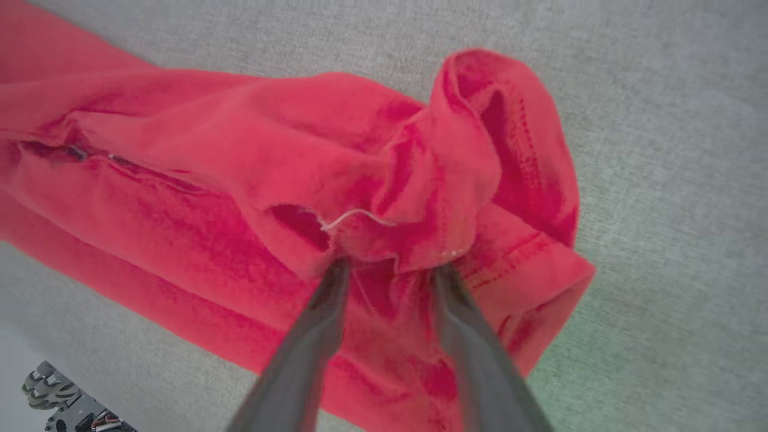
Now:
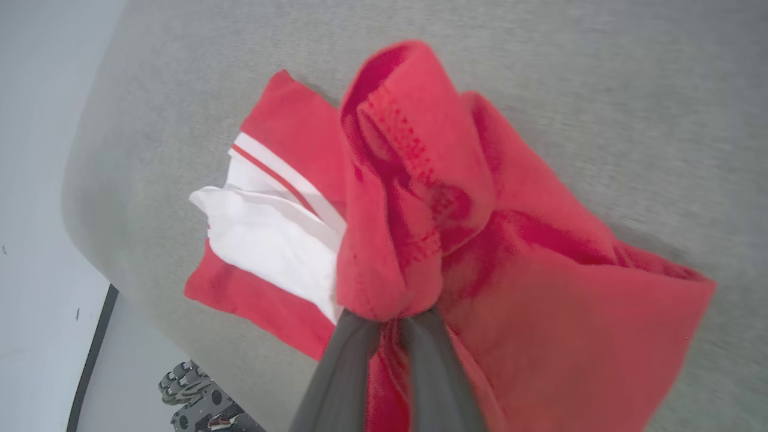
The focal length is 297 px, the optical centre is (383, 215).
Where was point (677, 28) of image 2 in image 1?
out of view
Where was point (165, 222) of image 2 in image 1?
out of view
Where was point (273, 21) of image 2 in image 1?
out of view
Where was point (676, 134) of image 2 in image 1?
[534, 23]
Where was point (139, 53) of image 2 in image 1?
out of view
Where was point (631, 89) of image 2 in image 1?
out of view
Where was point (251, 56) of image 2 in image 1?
out of view
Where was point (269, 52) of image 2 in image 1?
out of view
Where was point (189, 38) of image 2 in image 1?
out of view
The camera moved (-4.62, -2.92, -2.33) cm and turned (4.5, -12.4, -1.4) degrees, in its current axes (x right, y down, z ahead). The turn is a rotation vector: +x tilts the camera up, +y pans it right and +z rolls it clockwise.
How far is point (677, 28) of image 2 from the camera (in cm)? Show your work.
In image 1: out of view, so can't triangulate
Estimated depth ≈ 13.6 cm
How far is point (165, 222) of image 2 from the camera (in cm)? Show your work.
In image 1: out of view, so can't triangulate
Estimated depth ≈ 27.5 cm
